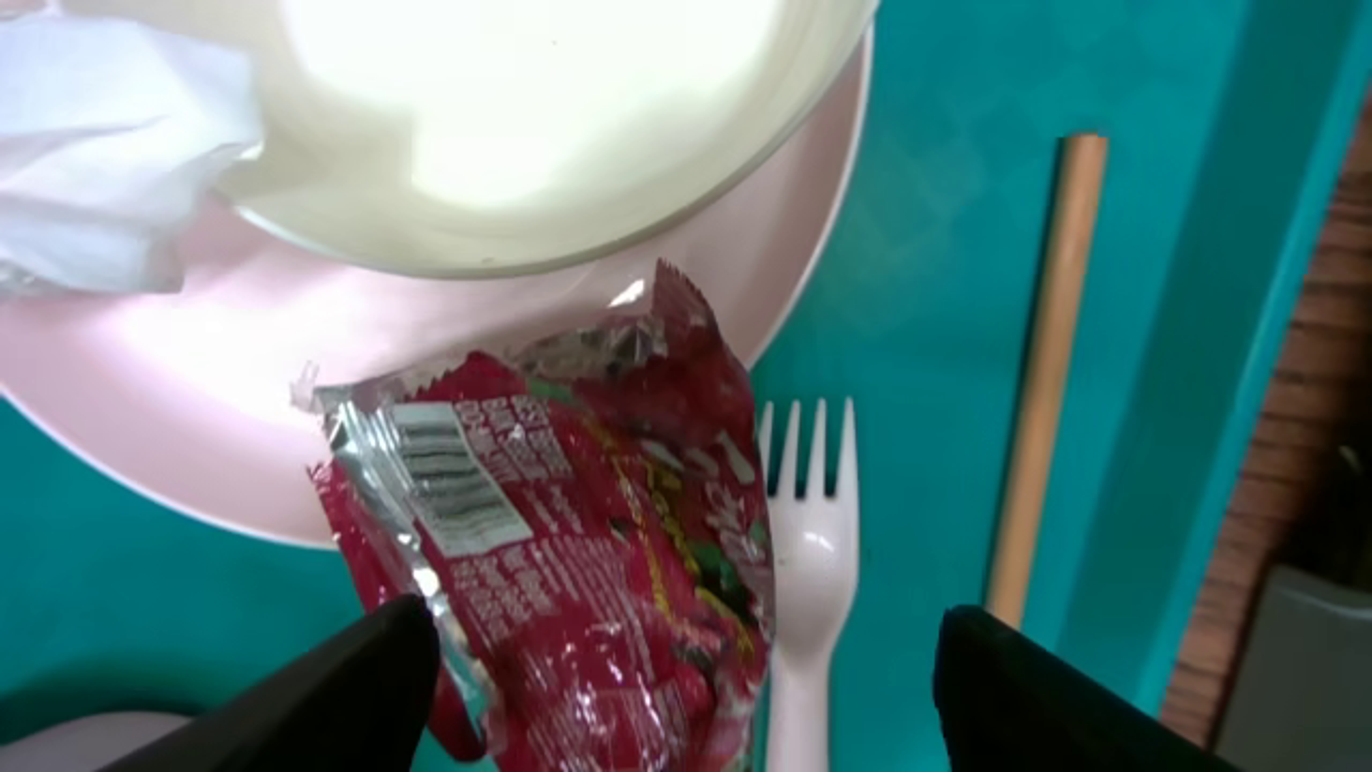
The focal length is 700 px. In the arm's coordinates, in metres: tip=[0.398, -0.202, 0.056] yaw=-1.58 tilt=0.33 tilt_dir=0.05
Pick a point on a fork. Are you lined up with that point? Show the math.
Fork: pixel (811, 517)
Going straight down, the gripper lands at: (683, 602)
Error right in the image ≈ 0.025 m
Error up in the image ≈ 0.001 m
Image right, in the arm's axes = (cos(yaw), sin(yaw)) = (cos(-1.58), sin(-1.58)) = (-0.009, -1.000)
Image up, in the arm's axes = (-sin(yaw), cos(yaw)) = (1.000, -0.009)
Move = error right · image right + error up · image up = 0.025 · (-0.009, -1.000) + 0.001 · (1.000, -0.009) = (0.001, -0.025) m
Target = tip + move = (0.398, -0.202) + (0.001, -0.025) = (0.399, -0.227) m
Length of the move = √(0.001² + (-0.025)²) = 0.025 m
Lined up (within 0.02 m)? 0.025 ≥ 0.02, so no
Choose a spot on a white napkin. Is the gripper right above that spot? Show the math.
White napkin: pixel (131, 119)
Going straight down, the gripper lands at: (683, 602)
Error right in the image ≈ -0.068 m
Error up in the image ≈ 0.066 m
Image right, in the arm's axes = (cos(yaw), sin(yaw)) = (cos(-1.58), sin(-1.58)) = (-0.009, -1.000)
Image up, in the arm's axes = (-sin(yaw), cos(yaw)) = (1.000, -0.009)
Move = error right · image right + error up · image up = -0.068 · (-0.009, -1.000) + 0.066 · (1.000, -0.009) = (0.067, 0.067) m
Target = tip + move = (0.398, -0.202) + (0.067, 0.067) = (0.465, -0.135) m
Length of the move = √(0.067² + 0.067²) = 0.095 m
Lined up (within 0.02 m)? 0.095 ≥ 0.02, so no
